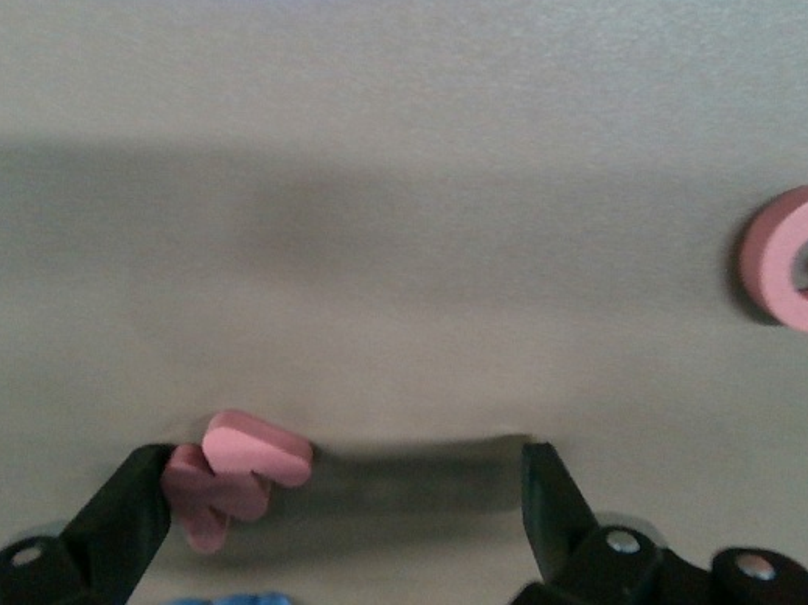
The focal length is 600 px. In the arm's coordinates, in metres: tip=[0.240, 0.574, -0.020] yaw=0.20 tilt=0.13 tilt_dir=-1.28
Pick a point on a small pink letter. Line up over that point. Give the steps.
Small pink letter: at (232, 476)
Spot straight below the gripper: (346, 453)
Offset right in the picture ≈ -0.025 m
Offset up in the picture ≈ 0.011 m (measured parallel to the ground, though from here the point appears below the landing spot)
Picture right, in the arm's axes = (cos(yaw), sin(yaw)) = (cos(0.20), sin(0.20)) = (0.980, 0.199)
Picture up, in the arm's axes = (-sin(yaw), cos(yaw)) = (-0.199, 0.980)
Move = offset right × picture right + offset up × picture up = -0.025 × (0.980, 0.199) + 0.011 × (-0.199, 0.980) = (-0.027, 0.006) m
Target = tip + move = (0.240, 0.574) + (-0.027, 0.006) = (0.213, 0.580) m
Length of the move = √((-0.027)² + 0.006²) = 0.028 m
Lined up to begin with (within 0.02 m)? 0.028 ≥ 0.02, so no
